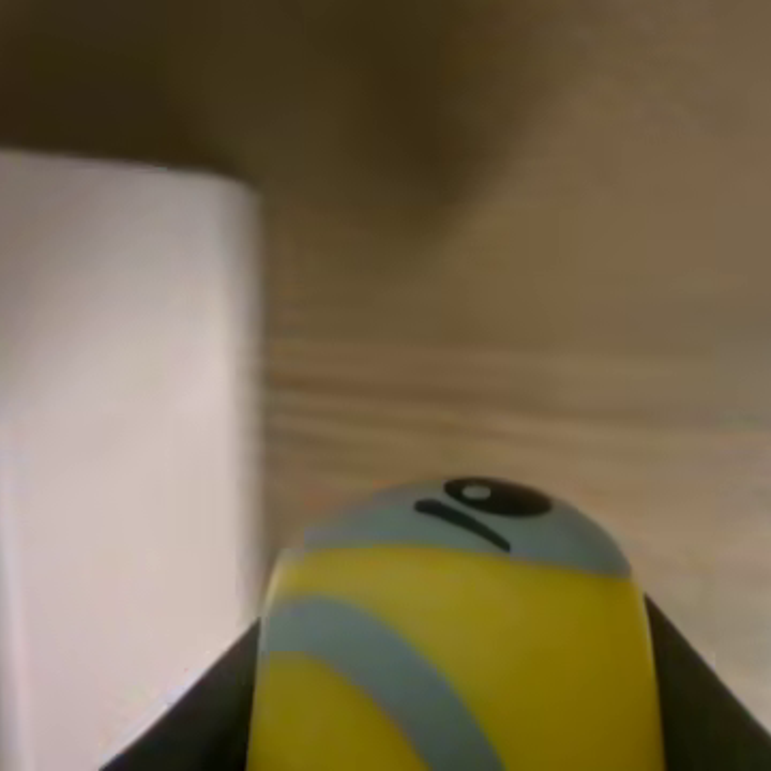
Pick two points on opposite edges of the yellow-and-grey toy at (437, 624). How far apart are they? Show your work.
True size ≈ 4.3 cm
Opposite edges: (264, 624), (645, 624)
Apparent size = 645 − 264 = 381 px
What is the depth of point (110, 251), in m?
0.201
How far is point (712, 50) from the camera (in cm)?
16.4
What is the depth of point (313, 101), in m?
0.205
